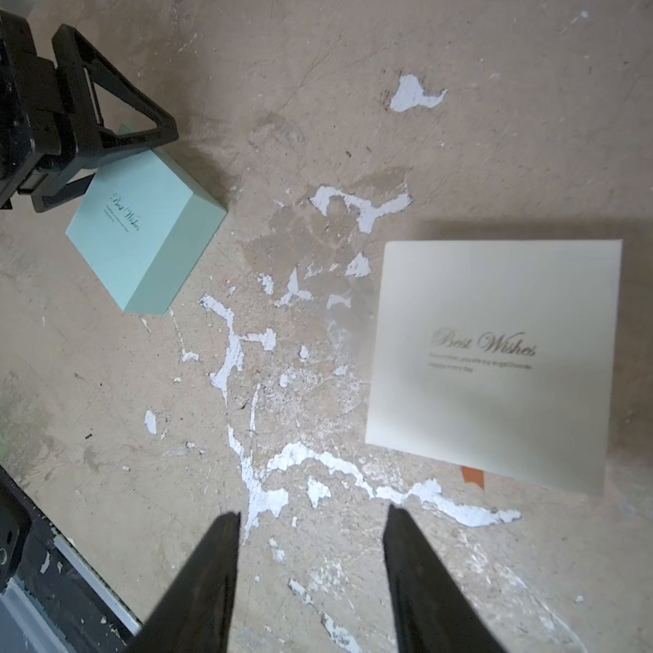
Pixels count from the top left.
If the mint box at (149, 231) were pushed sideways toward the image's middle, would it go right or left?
Right.
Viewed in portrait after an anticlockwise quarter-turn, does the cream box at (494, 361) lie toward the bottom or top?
Top.
